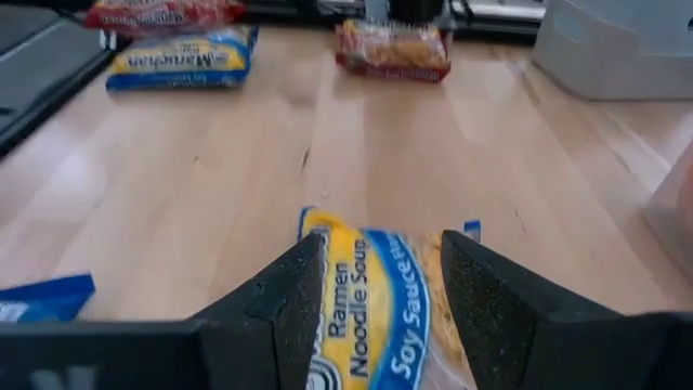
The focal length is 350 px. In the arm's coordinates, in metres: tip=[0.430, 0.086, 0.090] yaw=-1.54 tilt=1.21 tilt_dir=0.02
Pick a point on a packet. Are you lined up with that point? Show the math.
Packet: at (368, 298)
Spot straight below the gripper: (361, 349)
Offset right in the picture: about 0.005 m
Offset up in the picture: about 0.023 m
Picture right, in the arm's axes = (cos(yaw), sin(yaw)) = (cos(-1.54), sin(-1.54)) = (0.031, -1.000)
Picture up, in the arm's axes = (-sin(yaw), cos(yaw)) = (1.000, 0.031)
Move = offset right * picture right + offset up * picture up = 0.005 * (0.031, -1.000) + 0.023 * (1.000, 0.031) = (0.023, -0.004) m
New position = tip + move = (0.430, 0.086) + (0.023, -0.004) = (0.453, 0.082) m
Distance to move = sqrt(0.023^2 + (-0.004)^2) = 0.023 m
Lined up (within 0.02 m)? 0.023 >= 0.02, so no
